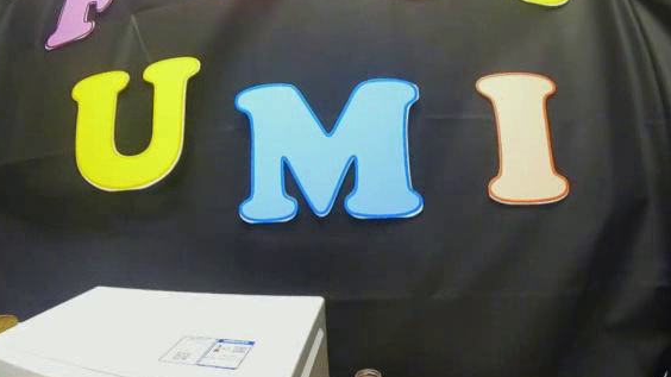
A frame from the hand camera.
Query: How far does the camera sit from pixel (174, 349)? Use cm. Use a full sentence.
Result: The estimated depth of pixel (174, 349) from the camera is 35 cm.
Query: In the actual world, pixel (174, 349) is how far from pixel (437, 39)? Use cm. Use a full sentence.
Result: The direct distance between pixel (174, 349) and pixel (437, 39) works out to 73 cm.
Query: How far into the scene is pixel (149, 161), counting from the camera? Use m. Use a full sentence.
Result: In camera coordinates, pixel (149, 161) has a depth of 0.72 m.
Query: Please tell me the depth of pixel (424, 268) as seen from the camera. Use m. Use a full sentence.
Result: Pixel (424, 268) is at a depth of 0.65 m.
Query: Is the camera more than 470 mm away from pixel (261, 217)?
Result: yes
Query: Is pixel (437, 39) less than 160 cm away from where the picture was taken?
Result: yes
